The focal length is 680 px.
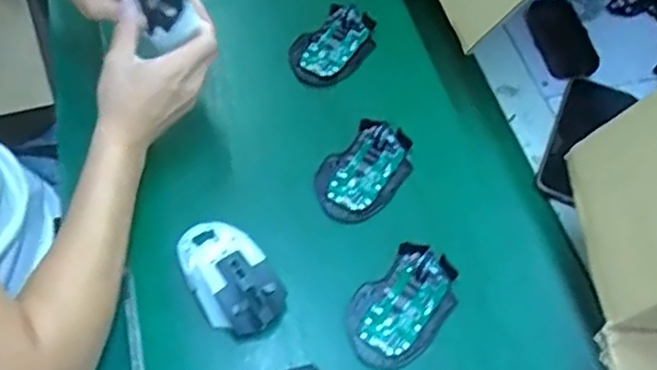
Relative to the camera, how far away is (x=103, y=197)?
0.55m

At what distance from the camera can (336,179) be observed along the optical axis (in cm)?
65.1

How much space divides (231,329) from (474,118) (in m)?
0.34

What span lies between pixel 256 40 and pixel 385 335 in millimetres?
364

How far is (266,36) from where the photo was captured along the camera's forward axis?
0.76m

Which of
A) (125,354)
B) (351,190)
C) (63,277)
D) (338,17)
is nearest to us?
(63,277)

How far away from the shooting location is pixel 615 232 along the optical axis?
0.49m

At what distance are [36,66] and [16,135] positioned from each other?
3.81 inches

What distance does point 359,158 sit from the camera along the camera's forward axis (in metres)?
0.66

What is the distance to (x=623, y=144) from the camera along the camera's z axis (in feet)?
1.72

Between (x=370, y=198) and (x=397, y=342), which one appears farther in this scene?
(x=370, y=198)

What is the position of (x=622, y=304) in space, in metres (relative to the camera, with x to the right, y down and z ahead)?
(0.197, 0.080, 0.455)

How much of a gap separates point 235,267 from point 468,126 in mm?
295

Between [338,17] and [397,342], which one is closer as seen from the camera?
[397,342]

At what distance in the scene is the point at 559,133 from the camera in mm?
708

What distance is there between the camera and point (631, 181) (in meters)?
0.50

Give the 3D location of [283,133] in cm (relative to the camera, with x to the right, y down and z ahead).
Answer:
(-4.5, -5.1, 68.3)

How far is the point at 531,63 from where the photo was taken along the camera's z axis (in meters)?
0.75

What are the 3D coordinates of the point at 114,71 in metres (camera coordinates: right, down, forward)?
(-0.182, -0.097, 0.578)

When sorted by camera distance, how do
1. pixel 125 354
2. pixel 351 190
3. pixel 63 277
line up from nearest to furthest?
pixel 63 277
pixel 125 354
pixel 351 190

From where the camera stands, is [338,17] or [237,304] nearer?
[237,304]

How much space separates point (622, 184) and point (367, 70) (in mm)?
318

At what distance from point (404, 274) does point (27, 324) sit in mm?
303
